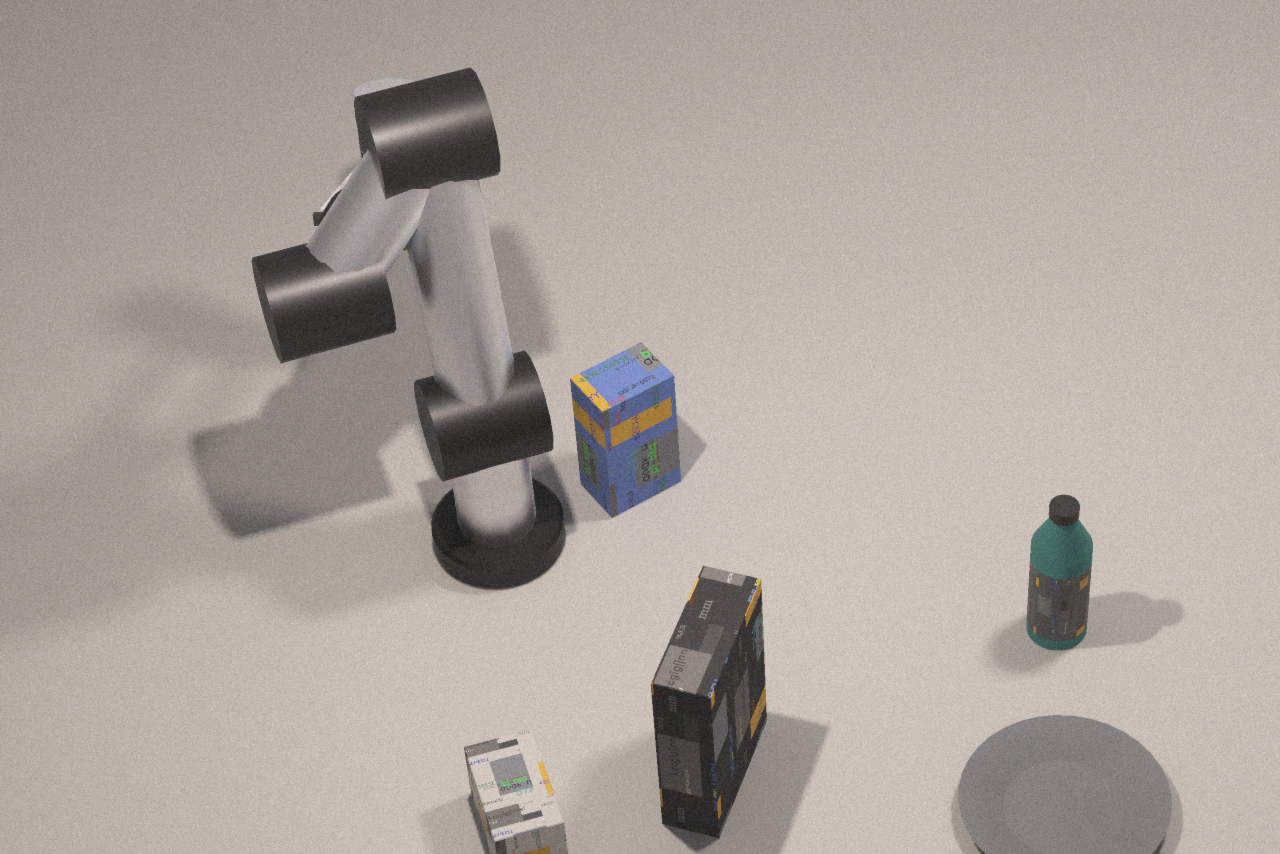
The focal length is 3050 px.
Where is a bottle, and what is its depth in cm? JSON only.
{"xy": [1059, 577], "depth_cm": 302.1}
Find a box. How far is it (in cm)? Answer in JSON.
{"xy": [626, 429], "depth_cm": 318.4}
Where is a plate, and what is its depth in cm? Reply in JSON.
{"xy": [1064, 790], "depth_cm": 297.5}
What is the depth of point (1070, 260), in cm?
349.9
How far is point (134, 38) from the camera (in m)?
3.876
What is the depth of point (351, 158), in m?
3.692
